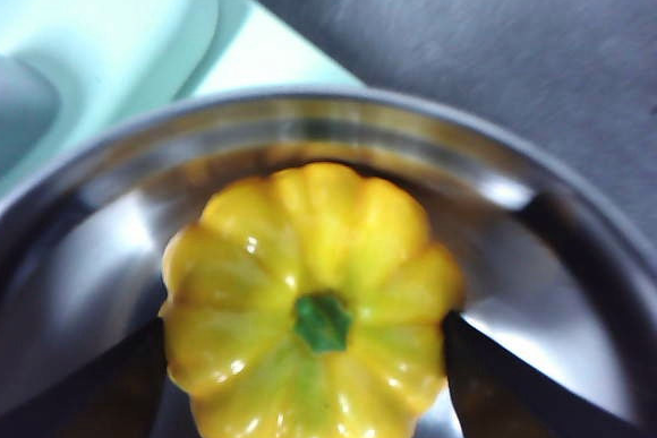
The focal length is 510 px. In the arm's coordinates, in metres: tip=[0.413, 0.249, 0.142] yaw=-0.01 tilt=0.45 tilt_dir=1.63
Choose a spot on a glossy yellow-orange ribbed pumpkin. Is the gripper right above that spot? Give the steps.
Glossy yellow-orange ribbed pumpkin: at (310, 393)
Spot straight below the gripper: (307, 333)
Gap right in the image ≈ 0.001 m
Gap up in the image ≈ -0.012 m
Image right, in the arm's axes = (cos(yaw), sin(yaw)) = (cos(-0.01), sin(-0.01)) = (1.000, -0.010)
Image up, in the arm's axes = (-sin(yaw), cos(yaw)) = (0.010, 1.000)
Move = gap right × image right + gap up × image up = 0.001 × (1.000, -0.010) + (-0.012) × (0.010, 1.000) = (0.001, -0.012) m
New position = tip + move = (0.413, 0.249) + (0.001, -0.012) = (0.414, 0.237) m
Length of the move = √(0.001² + (-0.012)²) = 0.012 m
Lined up (within 0.02 m)? 0.012 < 0.02, so yes
